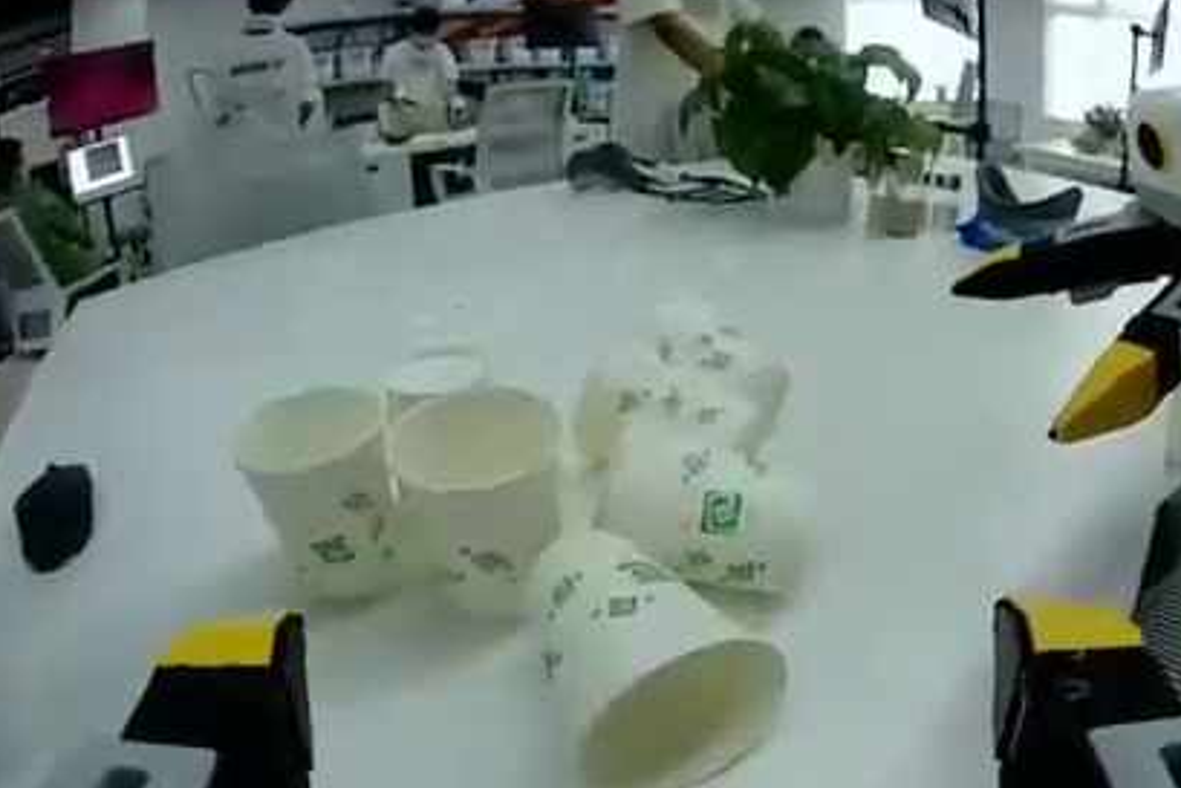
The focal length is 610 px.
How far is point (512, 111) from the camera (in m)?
2.37
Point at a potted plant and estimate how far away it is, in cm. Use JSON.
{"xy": [795, 116], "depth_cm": 79.6}
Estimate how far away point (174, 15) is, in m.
3.08
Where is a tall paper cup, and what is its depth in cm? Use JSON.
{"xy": [628, 388], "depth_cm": 31.2}
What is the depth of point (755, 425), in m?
0.31
